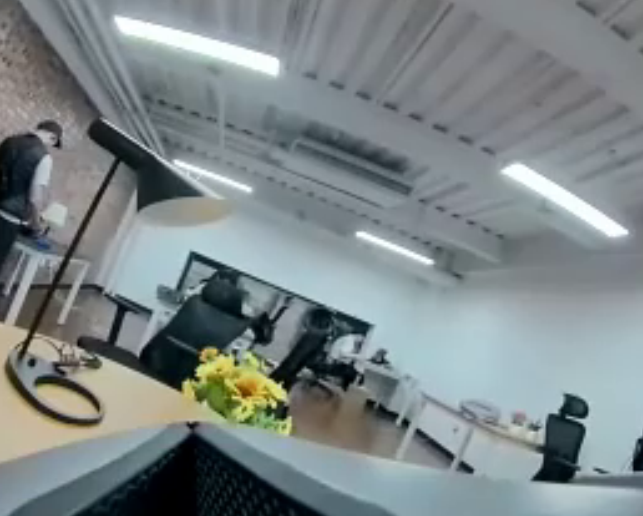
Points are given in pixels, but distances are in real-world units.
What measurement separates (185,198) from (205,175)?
479.7 centimetres

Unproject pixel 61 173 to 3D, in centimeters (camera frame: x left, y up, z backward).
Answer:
(274.8, 91.3, -331.7)

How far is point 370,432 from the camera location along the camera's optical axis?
179.13 inches

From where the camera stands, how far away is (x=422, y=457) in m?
4.259

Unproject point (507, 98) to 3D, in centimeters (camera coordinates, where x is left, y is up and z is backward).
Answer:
(-140.6, 111.2, -267.5)

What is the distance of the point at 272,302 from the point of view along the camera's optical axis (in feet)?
17.864

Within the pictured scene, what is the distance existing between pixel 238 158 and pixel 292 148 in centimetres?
116.3

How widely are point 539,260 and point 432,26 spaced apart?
3.316 m

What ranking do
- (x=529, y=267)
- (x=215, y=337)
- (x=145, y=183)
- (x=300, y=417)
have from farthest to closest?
(x=529, y=267) > (x=300, y=417) > (x=215, y=337) > (x=145, y=183)

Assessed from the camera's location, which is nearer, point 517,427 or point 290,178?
point 517,427

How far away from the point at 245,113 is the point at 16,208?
278.1 cm

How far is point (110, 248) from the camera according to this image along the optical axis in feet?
16.351

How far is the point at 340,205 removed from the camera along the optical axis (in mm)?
5482

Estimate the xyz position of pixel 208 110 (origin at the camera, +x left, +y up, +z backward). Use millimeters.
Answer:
(1317, 1817, -4260)

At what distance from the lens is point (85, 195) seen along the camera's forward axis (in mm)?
4096

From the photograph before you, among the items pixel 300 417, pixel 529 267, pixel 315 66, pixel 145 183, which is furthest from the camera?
pixel 529 267

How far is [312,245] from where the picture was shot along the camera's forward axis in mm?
5602

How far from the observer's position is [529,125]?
2.886m

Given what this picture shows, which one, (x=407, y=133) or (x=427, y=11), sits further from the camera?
(x=407, y=133)

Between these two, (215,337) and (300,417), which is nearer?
(215,337)

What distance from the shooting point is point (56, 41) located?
232.7cm

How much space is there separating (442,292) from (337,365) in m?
2.009

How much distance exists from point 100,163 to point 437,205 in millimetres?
4431
